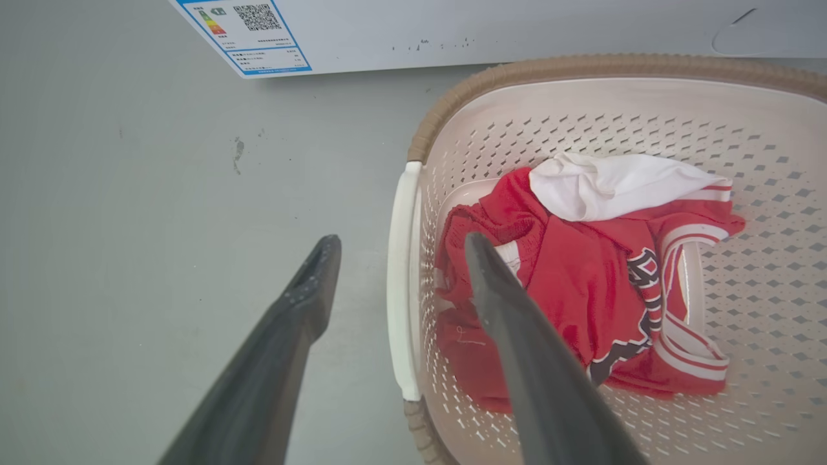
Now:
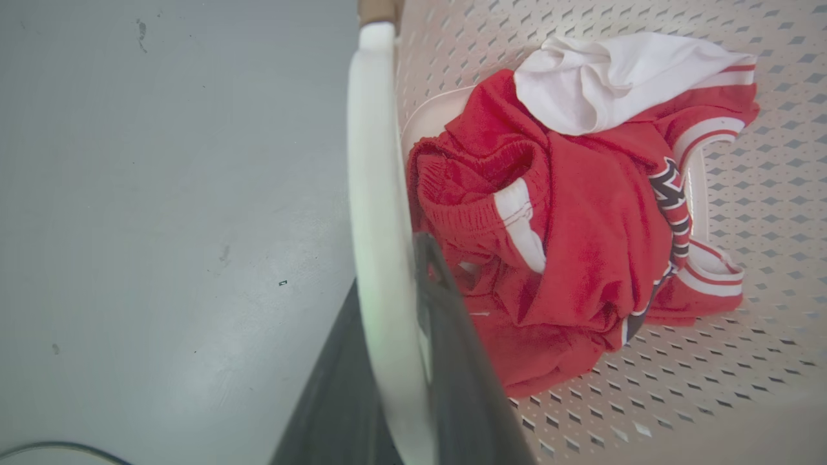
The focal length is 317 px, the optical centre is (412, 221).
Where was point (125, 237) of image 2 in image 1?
[171, 386]
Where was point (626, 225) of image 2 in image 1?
moved
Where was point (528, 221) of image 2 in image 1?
moved
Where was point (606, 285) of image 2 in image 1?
moved
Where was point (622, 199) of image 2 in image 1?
moved
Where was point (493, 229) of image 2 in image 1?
moved
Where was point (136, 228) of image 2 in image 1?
[184, 377]
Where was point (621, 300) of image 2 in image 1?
moved
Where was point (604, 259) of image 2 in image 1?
moved
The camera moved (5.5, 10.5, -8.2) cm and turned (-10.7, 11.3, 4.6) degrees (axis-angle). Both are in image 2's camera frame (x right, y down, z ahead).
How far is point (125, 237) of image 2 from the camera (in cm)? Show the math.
Match in image 1: (171, 386)
Lens distortion: too large to triangulate
Depth ≈ 34.1 cm
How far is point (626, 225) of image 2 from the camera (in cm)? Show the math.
Match in image 1: it moved, so can't triangulate
Depth ≈ 20.8 cm
